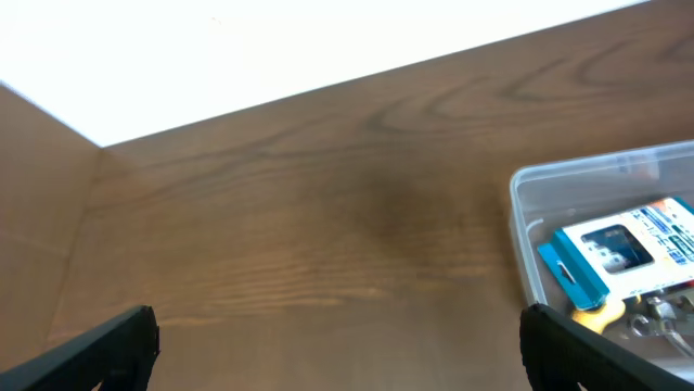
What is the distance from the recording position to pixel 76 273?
54.9 centimetres

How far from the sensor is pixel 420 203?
17.96 inches

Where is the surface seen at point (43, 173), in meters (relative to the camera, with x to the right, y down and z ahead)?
(-0.487, -0.036, 0.554)

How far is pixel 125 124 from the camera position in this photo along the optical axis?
2.038 feet

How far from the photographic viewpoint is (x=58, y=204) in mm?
566

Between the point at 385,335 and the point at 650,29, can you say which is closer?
the point at 385,335

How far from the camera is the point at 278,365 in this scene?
41.2 centimetres

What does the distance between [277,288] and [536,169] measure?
1.083 feet

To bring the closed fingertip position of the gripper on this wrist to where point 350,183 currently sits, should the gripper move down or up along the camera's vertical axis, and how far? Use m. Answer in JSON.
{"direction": "up", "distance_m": 0.052}

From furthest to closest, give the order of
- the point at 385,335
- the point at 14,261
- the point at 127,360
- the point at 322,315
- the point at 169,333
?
the point at 14,261, the point at 169,333, the point at 322,315, the point at 385,335, the point at 127,360

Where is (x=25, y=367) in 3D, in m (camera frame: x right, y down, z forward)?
(-0.058, 0.030, 0.062)

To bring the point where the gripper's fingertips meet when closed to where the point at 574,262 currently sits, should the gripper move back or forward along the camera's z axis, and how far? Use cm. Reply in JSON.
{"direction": "forward", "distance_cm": 24.9}

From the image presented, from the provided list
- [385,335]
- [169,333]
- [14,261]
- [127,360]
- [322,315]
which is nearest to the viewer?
[127,360]

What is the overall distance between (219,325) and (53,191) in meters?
0.374

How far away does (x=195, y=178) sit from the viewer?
0.571 m

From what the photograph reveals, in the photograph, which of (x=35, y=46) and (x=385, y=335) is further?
(x=35, y=46)

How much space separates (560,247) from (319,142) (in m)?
0.346

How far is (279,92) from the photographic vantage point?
1.934 feet

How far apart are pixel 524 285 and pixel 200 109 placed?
559mm

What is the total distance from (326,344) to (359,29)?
0.419 metres

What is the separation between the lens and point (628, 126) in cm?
43.1

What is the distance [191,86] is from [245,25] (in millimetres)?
152

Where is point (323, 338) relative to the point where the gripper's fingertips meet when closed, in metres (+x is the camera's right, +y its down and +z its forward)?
(-0.030, 0.133, 0.318)

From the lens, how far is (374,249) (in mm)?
444

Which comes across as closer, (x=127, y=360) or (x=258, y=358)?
(x=127, y=360)

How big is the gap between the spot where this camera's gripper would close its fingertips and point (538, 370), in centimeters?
5.0

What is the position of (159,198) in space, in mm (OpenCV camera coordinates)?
(-311, 3, 573)
